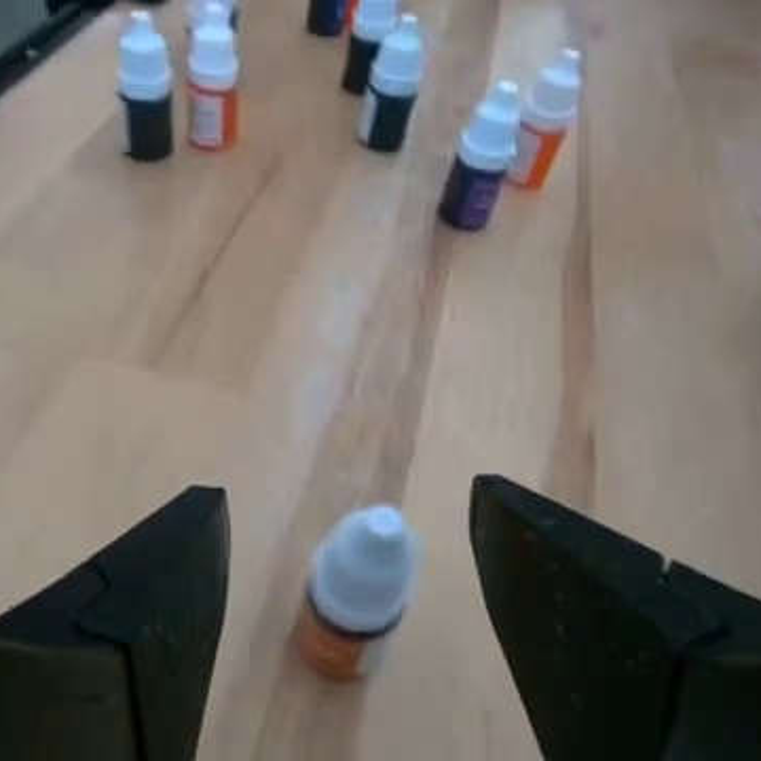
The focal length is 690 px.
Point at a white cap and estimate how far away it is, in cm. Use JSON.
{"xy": [364, 559], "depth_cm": 11.3}
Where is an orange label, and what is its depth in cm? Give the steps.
Location: (210, 102)
Edge pixels: (212, 91), (212, 149)
Apparent size = 149 - 91 = 58 px
Physical size ~ 2.0 cm
Distance = focal length * physical size / apparent size = 690 * 2.0 / 58 = 23.8 cm
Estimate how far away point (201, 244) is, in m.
0.224
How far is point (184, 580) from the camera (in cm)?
7.6
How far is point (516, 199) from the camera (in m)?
0.258
